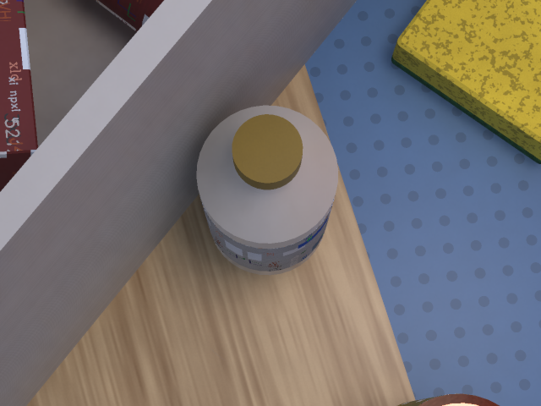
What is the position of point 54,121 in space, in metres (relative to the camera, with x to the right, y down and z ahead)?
(-0.122, -0.046, 0.602)

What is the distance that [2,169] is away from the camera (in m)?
0.450

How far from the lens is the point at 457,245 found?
59.1 centimetres

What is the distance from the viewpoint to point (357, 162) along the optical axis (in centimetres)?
60.0

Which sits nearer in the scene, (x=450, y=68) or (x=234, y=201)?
(x=234, y=201)

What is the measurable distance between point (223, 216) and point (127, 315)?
127 mm

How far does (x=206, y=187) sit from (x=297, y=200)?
4.4 centimetres

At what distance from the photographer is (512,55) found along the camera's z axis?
0.580 m

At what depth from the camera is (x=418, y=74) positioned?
1.973 feet

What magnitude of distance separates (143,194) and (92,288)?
0.215ft

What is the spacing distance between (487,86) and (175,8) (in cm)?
24.4

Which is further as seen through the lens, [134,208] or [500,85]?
[500,85]

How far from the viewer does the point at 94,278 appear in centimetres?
51.3

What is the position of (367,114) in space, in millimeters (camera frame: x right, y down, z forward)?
(55, -50, 606)

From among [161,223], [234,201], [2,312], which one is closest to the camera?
[2,312]

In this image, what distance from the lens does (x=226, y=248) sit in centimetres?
54.2

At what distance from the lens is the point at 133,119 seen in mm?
399
